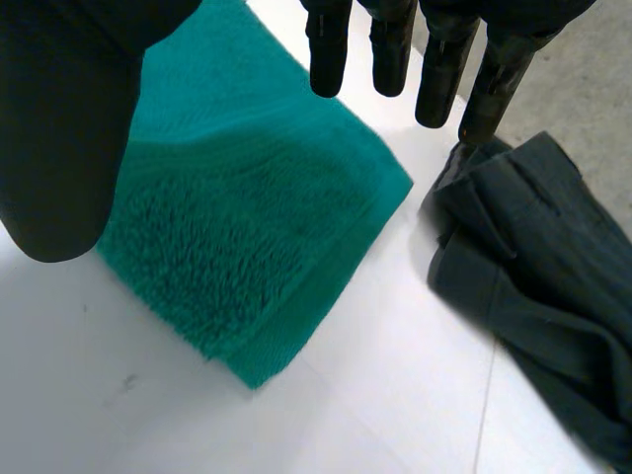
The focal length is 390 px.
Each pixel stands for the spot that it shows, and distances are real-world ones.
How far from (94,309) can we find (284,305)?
0.068 m

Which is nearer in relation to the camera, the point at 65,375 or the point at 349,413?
the point at 65,375

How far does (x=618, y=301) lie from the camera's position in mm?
203

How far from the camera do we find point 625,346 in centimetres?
20.1

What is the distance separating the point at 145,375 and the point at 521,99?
0.602 meters

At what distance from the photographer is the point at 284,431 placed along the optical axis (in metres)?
0.135

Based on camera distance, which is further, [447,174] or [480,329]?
[447,174]

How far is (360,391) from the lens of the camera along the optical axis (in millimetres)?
163

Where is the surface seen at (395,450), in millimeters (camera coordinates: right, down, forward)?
(34, 88, 157)

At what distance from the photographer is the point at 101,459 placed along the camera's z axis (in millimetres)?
101

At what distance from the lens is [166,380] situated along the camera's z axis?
121 mm

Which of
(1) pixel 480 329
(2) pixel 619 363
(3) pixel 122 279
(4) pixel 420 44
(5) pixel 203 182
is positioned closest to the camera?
(3) pixel 122 279

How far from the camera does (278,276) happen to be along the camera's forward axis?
0.162 meters

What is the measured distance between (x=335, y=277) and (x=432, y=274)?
0.285 ft

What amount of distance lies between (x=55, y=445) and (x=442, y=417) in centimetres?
15.6

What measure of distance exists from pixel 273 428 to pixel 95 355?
0.062 m

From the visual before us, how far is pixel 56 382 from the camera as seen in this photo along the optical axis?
0.105m

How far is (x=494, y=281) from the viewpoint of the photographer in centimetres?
22.2

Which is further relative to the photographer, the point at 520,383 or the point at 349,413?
the point at 520,383

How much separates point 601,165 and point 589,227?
294mm

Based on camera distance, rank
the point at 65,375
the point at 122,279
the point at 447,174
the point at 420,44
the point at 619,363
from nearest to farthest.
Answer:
the point at 65,375, the point at 122,279, the point at 619,363, the point at 447,174, the point at 420,44

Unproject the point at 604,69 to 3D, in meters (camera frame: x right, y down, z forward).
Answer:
(0.373, -0.210, 0.492)

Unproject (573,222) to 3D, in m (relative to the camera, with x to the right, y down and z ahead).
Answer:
(0.166, -0.007, 0.245)
